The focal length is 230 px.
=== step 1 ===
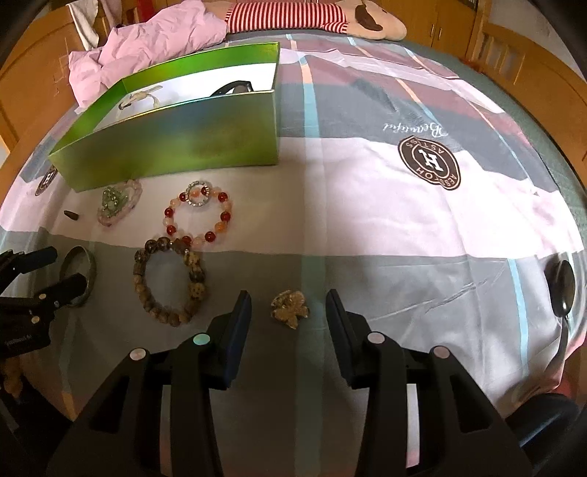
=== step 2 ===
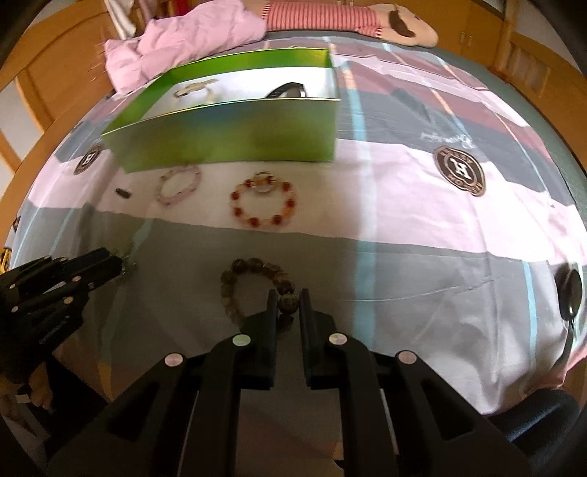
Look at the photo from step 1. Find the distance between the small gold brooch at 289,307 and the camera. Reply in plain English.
Measured from the camera, the small gold brooch at 289,307 is 12.7 cm away.
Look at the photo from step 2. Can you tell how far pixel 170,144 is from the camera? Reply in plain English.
Measured from the camera, pixel 170,144 is 20.3 cm away.
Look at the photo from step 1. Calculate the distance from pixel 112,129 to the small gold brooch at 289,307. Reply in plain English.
The distance from pixel 112,129 to the small gold brooch at 289,307 is 20.5 cm.
